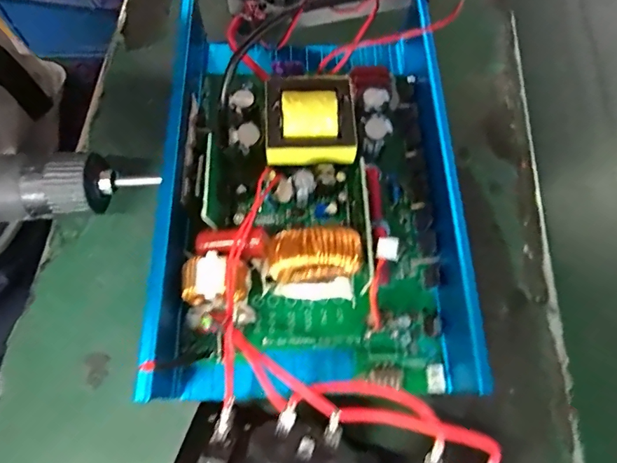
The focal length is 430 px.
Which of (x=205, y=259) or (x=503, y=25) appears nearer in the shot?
(x=205, y=259)

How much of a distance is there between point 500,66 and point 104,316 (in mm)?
296

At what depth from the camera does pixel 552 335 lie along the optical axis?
235 mm

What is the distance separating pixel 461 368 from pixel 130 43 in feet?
0.93

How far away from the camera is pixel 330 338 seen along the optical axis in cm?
21.2

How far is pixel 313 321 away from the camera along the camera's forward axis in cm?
21.6

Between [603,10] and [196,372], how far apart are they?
3.332ft

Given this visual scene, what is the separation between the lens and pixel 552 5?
898mm

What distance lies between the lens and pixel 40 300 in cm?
23.2

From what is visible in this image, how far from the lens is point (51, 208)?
213 mm

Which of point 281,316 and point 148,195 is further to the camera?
point 148,195

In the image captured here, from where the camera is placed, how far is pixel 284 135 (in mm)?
218

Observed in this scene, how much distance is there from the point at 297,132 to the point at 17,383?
7.28 inches

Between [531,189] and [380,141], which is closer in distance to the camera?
[380,141]

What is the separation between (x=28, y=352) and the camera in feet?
0.73

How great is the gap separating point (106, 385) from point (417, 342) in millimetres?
153

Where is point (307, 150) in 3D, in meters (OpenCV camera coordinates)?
(-0.001, -0.041, 0.219)

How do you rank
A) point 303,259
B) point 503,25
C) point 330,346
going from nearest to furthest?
point 303,259 → point 330,346 → point 503,25

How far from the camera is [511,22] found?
310mm

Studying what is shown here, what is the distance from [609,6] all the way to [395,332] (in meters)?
0.93

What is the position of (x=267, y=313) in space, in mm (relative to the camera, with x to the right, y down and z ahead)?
(-20, 40, 214)

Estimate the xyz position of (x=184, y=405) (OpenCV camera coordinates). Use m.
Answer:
(-0.061, 0.085, 0.218)

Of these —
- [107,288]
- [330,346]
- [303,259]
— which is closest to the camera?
[303,259]
